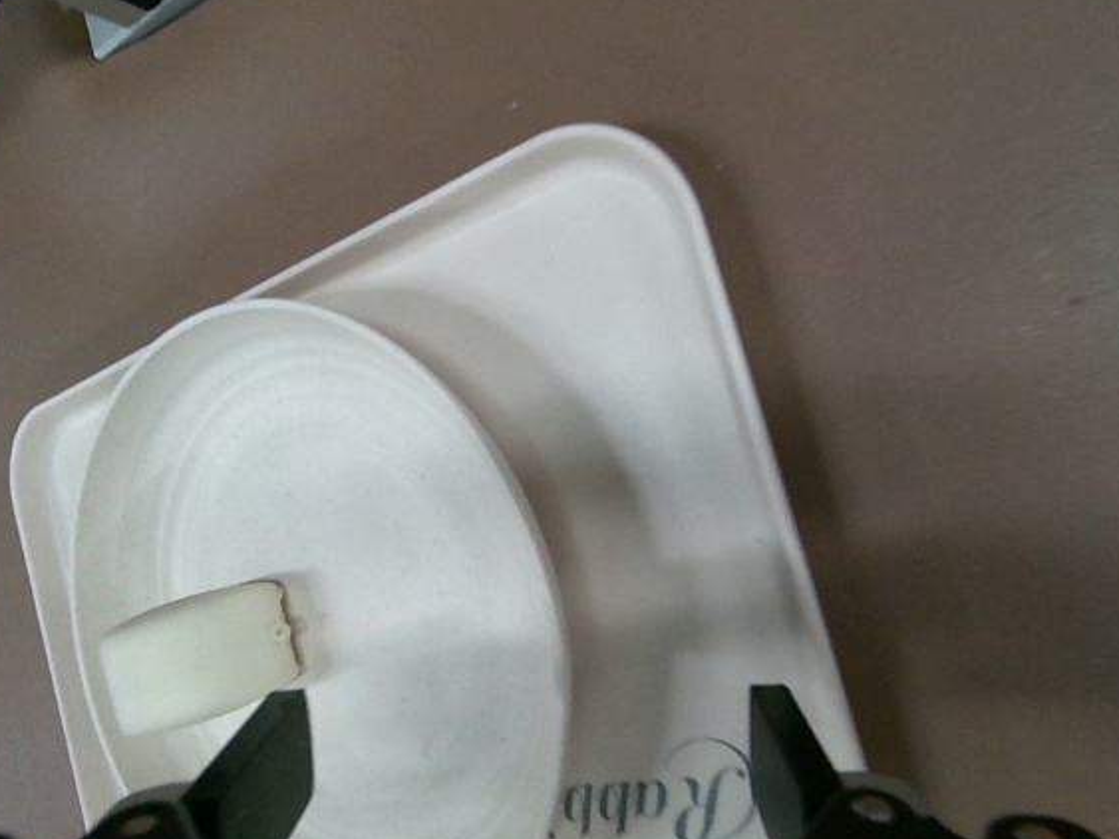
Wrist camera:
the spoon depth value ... no spoon in this image
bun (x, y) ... <211, 655>
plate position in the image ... <338, 482>
